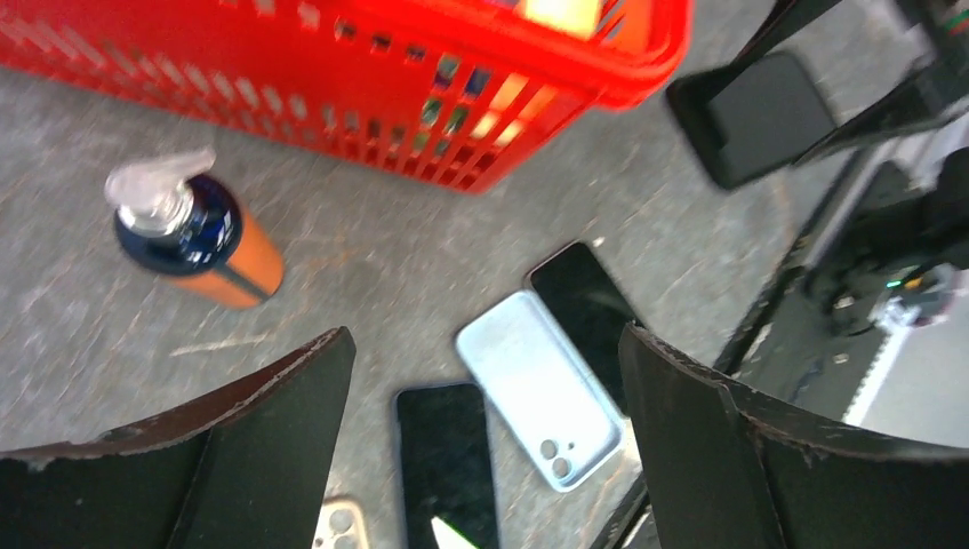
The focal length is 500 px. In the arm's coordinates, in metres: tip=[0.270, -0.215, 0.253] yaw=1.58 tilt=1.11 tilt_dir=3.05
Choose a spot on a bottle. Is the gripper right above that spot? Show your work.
Bottle: pixel (194, 229)
Spot straight below the gripper: (428, 367)
Offset right in the picture ≈ -0.120 m
Offset up in the picture ≈ 0.058 m
Picture right, in the arm's axes = (cos(yaw), sin(yaw)) = (cos(1.58), sin(1.58)) = (-0.009, 1.000)
Picture up, in the arm's axes = (-sin(yaw), cos(yaw)) = (-1.000, -0.009)
Move = offset right × picture right + offset up × picture up = -0.120 × (-0.009, 1.000) + 0.058 × (-1.000, -0.009) = (-0.057, -0.121) m
Target = tip + move = (0.270, -0.215) + (-0.057, -0.121) = (0.213, -0.336) m
Distance to move = √((-0.057)² + (-0.121)²) = 0.134 m
Lined up (within 0.02 m)? 0.134 ≥ 0.02, so no
